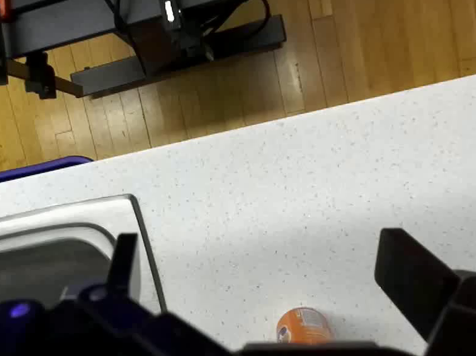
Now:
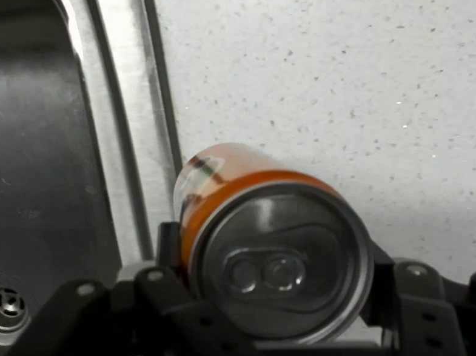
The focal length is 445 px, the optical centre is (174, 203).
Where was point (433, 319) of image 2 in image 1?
on the gripper
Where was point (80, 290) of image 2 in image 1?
on the gripper
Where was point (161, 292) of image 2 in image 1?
on the gripper
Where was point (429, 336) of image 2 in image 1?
on the gripper
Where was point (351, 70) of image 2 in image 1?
[249, 287]
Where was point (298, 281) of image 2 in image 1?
out of view
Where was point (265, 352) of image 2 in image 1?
on the gripper
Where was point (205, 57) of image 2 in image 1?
[168, 281]
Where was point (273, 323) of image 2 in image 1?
out of view
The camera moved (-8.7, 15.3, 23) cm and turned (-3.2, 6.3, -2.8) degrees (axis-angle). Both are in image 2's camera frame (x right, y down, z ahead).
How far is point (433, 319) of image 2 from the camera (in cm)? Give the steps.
In image 1: it moves with the camera, so can't triangulate
Depth ≈ 9.6 cm
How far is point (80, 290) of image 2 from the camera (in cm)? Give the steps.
In image 1: it moves with the camera, so can't triangulate
Depth ≈ 11.5 cm
